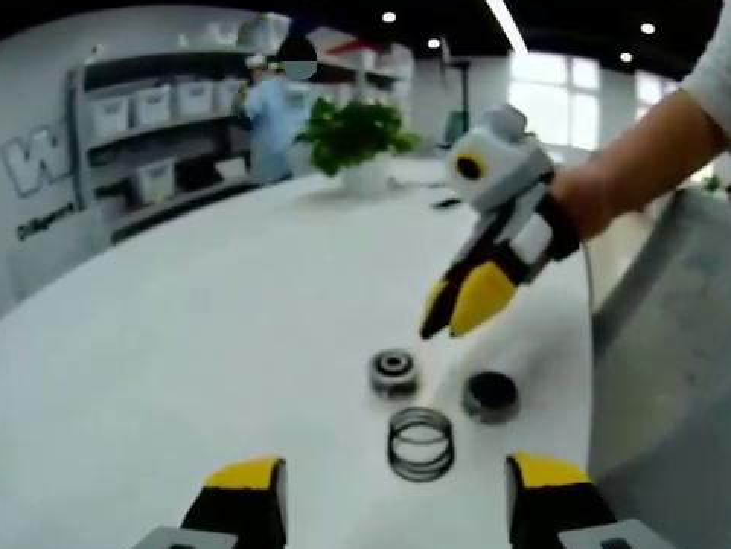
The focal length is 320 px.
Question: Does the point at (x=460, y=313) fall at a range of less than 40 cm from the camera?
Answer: Yes

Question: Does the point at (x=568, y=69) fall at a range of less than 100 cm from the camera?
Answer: No

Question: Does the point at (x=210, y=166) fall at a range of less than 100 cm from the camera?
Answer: No

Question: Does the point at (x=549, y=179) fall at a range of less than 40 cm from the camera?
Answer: Yes

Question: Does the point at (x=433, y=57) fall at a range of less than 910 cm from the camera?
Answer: Yes

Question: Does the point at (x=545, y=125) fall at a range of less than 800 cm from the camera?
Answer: Yes

